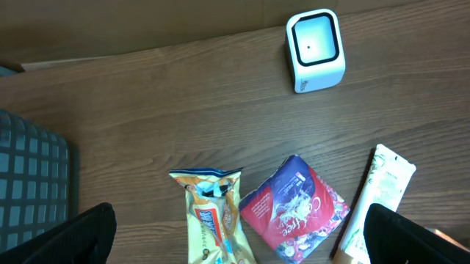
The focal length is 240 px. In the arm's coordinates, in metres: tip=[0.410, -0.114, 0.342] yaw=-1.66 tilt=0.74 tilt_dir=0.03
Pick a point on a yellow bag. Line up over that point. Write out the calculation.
Yellow bag: pixel (217, 243)
Spot straight below the gripper: (254, 205)
Error right in the image ≈ -0.062 m
Error up in the image ≈ -0.061 m
Image right, in the arm's axes = (cos(yaw), sin(yaw)) = (cos(-1.66), sin(-1.66)) = (-0.089, -0.996)
Image up, in the arm's axes = (-sin(yaw), cos(yaw)) = (0.996, -0.089)
Move = error right · image right + error up · image up = -0.062 · (-0.089, -0.996) + (-0.061) · (0.996, -0.089) = (-0.055, 0.067) m
New position = tip + move = (0.410, -0.114) + (-0.055, 0.067) = (0.355, -0.047) m
Distance to move = √((-0.055)² + 0.067²) = 0.087 m
Lined up before moving (within 0.02 m)? 0.087 ≥ 0.02, so no
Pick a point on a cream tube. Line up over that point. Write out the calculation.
Cream tube: pixel (391, 171)
Spot straight below the gripper: (254, 205)
Error right in the image ≈ 0.226 m
Error up in the image ≈ 0.055 m
Image right, in the arm's axes = (cos(yaw), sin(yaw)) = (cos(-1.66), sin(-1.66)) = (-0.089, -0.996)
Image up, in the arm's axes = (-sin(yaw), cos(yaw)) = (0.996, -0.089)
Move = error right · image right + error up · image up = 0.226 · (-0.089, -0.996) + 0.055 · (0.996, -0.089) = (0.035, -0.230) m
New position = tip + move = (0.410, -0.114) + (0.035, -0.230) = (0.445, -0.344) m
Distance to move = √(0.035² + (-0.230)²) = 0.233 m
Lined up before moving (within 0.02 m)? 0.233 ≥ 0.02, so no
